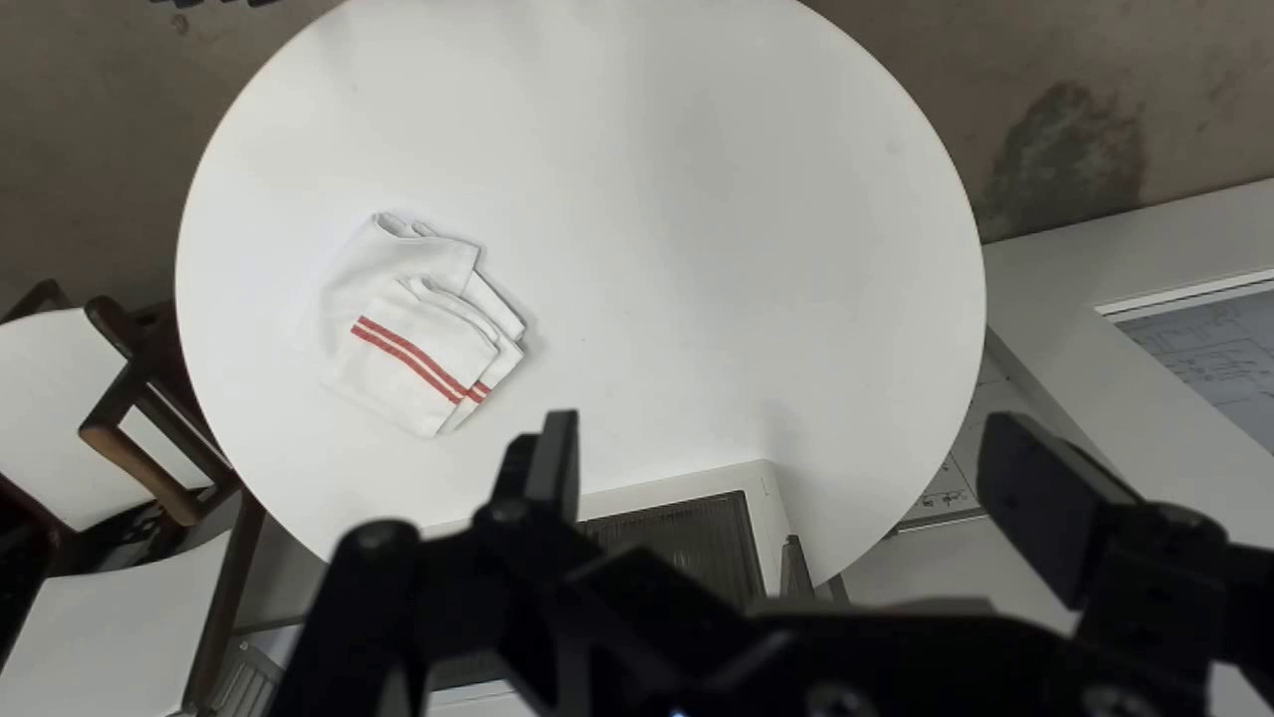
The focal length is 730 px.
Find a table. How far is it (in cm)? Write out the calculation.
Location: (696, 199)
Edge pixels: (177, 262), (985, 300)
Size in the image = √((985 − 177)² + (300 − 262)²) = 809 px
Real size ≈ 84.4 cm
Distance = focal length × real size ÷ size in the image = 730 × 84.4 ÷ 809 = 76.2 cm
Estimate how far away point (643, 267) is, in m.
0.75
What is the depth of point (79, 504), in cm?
134.9
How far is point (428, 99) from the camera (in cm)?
66.7
